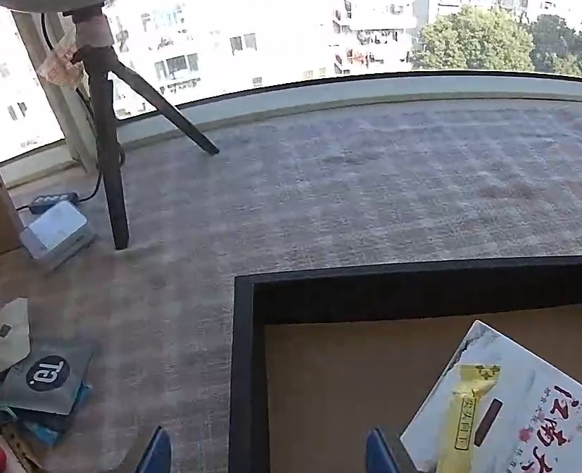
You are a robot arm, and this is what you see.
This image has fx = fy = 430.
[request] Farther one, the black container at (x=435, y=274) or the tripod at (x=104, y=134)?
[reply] tripod
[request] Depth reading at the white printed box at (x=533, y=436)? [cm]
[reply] 20.1
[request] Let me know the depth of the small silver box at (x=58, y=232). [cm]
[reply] 38.4
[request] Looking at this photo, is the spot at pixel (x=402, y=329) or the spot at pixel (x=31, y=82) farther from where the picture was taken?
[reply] spot at pixel (x=31, y=82)
